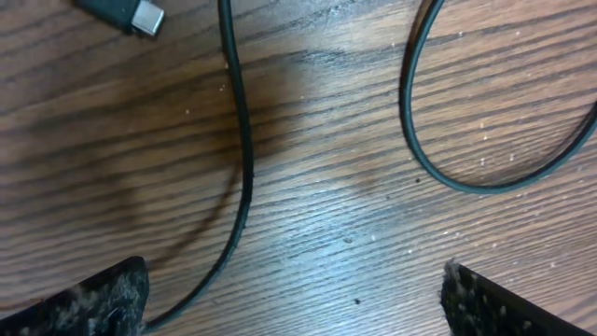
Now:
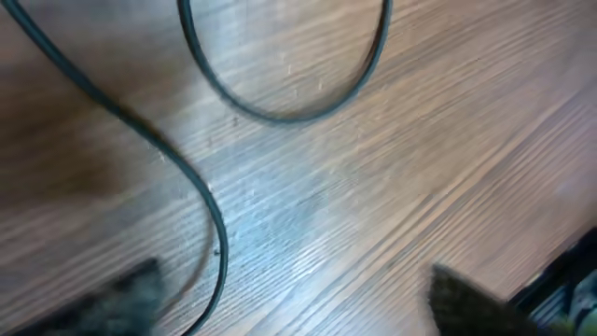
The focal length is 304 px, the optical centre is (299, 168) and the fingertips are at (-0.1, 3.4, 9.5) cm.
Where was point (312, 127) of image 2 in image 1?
[490, 196]
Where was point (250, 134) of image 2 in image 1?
[428, 192]
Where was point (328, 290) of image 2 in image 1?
out of view
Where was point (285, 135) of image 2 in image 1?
[462, 198]
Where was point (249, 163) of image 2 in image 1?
[417, 220]
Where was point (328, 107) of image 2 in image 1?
[515, 179]
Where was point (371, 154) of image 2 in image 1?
[545, 234]
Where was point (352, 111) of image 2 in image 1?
[538, 186]
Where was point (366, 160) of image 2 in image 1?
[537, 239]
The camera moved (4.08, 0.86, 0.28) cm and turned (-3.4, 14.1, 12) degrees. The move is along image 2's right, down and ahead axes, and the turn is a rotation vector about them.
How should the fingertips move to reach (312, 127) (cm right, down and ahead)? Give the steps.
Match in image 1: (490, 196)
Lens distortion: small
With the camera's turn undone = (490, 196) rotated by (3.4, -14.1, -12) degrees = (398, 147)
Shift in x = 398 − 312 = 86 px
Pixels from centre = 398 − 299 = 99 px
Depth = (focal length × move right − pixels from centre × move ahead) ÷ shift = (304 × 4.08 − 99 × 0.28) ÷ 86 = (1240.32 − 27.72) ÷ 86 = 1212.6 ÷ 86 = 14.1 cm
Right of the camera = (x − centre x) × depth ÷ focal length = (312 − 299) × 14.1 ÷ 304 = 0.6 cm
Down from the camera = (y − centre y) × depth ÷ focal length = (127 − 168) × 14.1 ÷ 304 = -1.9 cm
Offset = (right, down, depth) − fingertips = (0.6, -1.9, 14.1) − (-0.1, 3.4, 9.5) = (0.7, -5.3, 4.6) cm
Between the fingers? no
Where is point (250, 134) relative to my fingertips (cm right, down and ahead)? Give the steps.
Match in image 1: (428, 192)
Lens distortion: small
With the camera's turn undone = (428, 192) rotated by (3.4, -14.1, -12) degrees = (347, 155)
Shift in x = 347 − 250 = 97 px
Pixels from centre = 347 − 299 = 48 px
Depth = (focal length × move right − pixels from centre × move ahead) ÷ shift = (304 × 4.08 − 48 × 0.28) ÷ 97 = (1240.32 − 13.44) ÷ 97 = 1226.88 ÷ 97 = 12.6 cm
Right of the camera = (x − centre x) × depth ÷ focal length = (250 − 299) × 12.6 ÷ 304 = -2.0 cm
Down from the camera = (y − centre y) × depth ÷ focal length = (134 − 168) × 12.6 ÷ 304 = -1.4 cm
Offset = (right, down, depth) − fingertips = (-2.0, -1.4, 12.6) − (-0.1, 3.4, 9.5) = (-1.9, -4.8, 3.1) cm
Between the fingers? no
